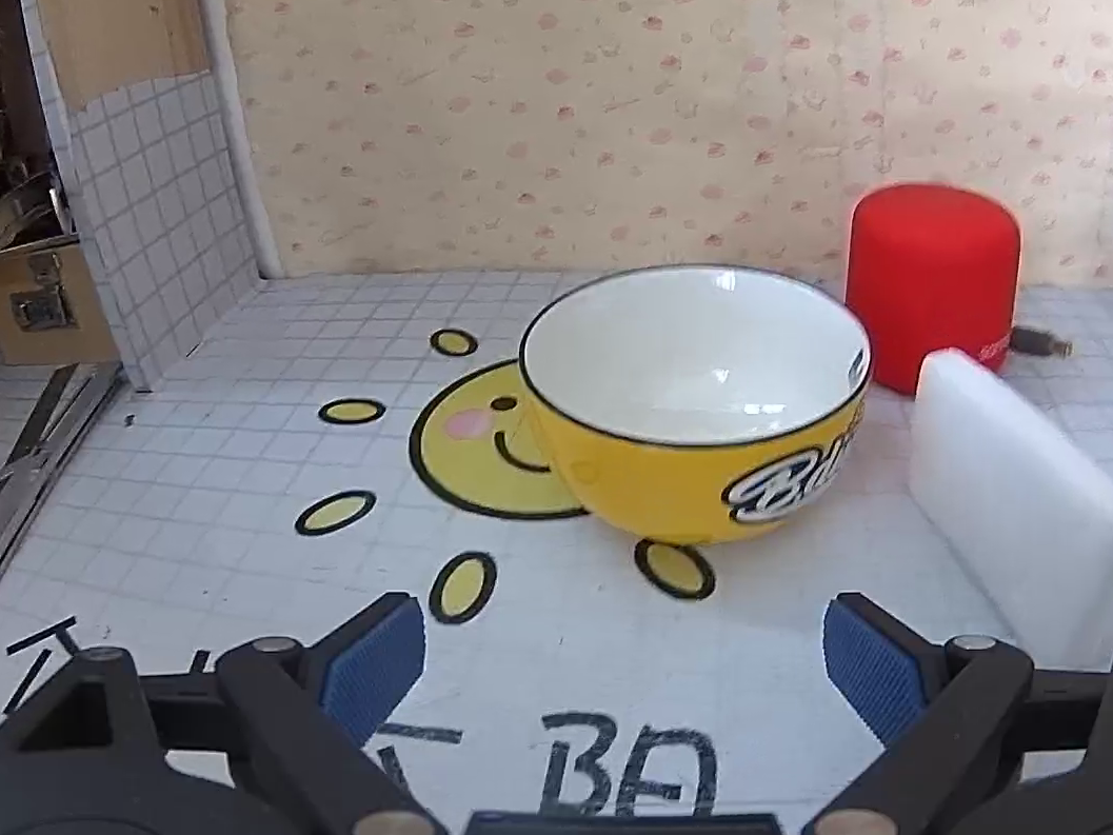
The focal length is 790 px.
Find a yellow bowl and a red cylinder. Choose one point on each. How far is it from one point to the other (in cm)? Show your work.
Yellow bowl: pixel (695, 401), depth ≈ 28.3 cm
Red cylinder: pixel (935, 254), depth ≈ 28.5 cm
Offset in the image plane ≈ 11.2 cm
Depth offset = 28.5 - 28.3 = 0.2 cm
Straight-line distance = √(offset in the image plane² + depth offset²) = √(11.2² + 0.2²) = 11.2 cm
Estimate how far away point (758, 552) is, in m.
0.257
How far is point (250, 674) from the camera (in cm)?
9.0
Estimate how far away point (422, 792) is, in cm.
18.6
